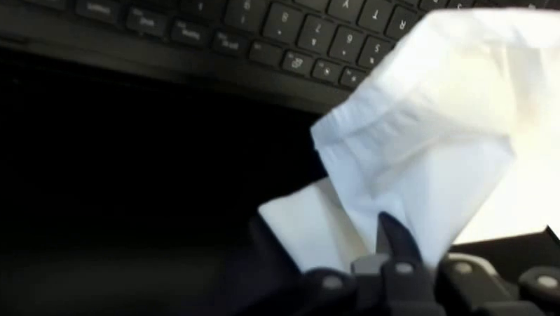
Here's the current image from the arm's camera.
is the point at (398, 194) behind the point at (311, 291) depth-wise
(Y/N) Y
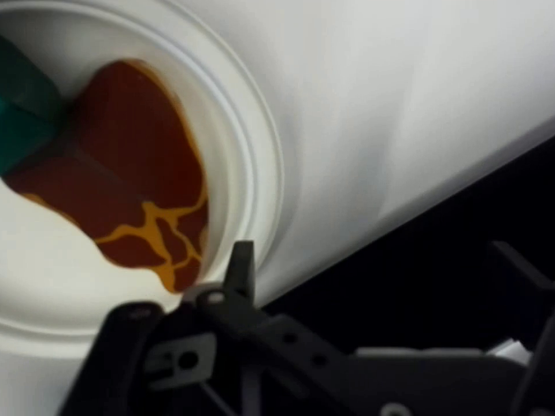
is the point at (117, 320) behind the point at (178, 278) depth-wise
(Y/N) N
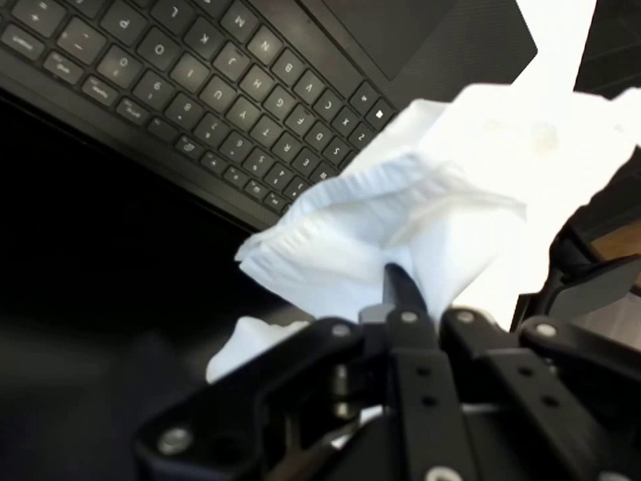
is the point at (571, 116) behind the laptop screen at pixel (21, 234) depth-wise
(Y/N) N
